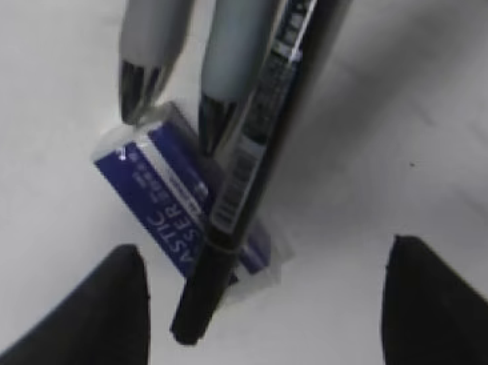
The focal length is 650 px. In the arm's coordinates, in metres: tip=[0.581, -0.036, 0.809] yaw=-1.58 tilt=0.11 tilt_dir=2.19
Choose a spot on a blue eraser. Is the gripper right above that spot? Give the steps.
Blue eraser: at (186, 203)
Where the gripper would land: (277, 186)
Error right in the image ≈ -0.020 m
Error up in the image ≈ 0.002 m
Image right, in the arm's axes = (cos(yaw), sin(yaw)) = (cos(-1.58), sin(-1.58)) = (-0.009, -1.000)
Image up, in the arm's axes = (-sin(yaw), cos(yaw)) = (1.000, -0.009)
Move = error right × image right + error up × image up = -0.020 × (-0.009, -1.000) + 0.002 × (1.000, -0.009) = (0.002, 0.020) m
New position = tip + move = (0.581, -0.036) + (0.002, 0.020) = (0.583, -0.016) m
Distance to move = √(0.002² + 0.020²) = 0.02010 m
Lined up (within 0.02 m)? 0.02010 ≥ 0.02, so no
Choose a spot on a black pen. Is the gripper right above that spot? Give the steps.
Black pen: at (271, 115)
Where the gripper would land: (277, 186)
Error right in the image ≈ -0.001 m
Error up in the image ≈ 0.024 m
Image right, in the arm's axes = (cos(yaw), sin(yaw)) = (cos(-1.58), sin(-1.58)) = (-0.009, -1.000)
Image up, in the arm's axes = (-sin(yaw), cos(yaw)) = (1.000, -0.009)
Move = error right × image right + error up × image up = -0.001 × (-0.009, -1.000) + 0.024 × (1.000, -0.009) = (0.024, 0.001) m
New position = tip + move = (0.581, -0.036) + (0.024, 0.001) = (0.605, -0.035) m
Distance to move = √(0.024² + 0.001²) = 0.024 m
Lined up (within 0.02 m)? 0.024 ≥ 0.02, so no
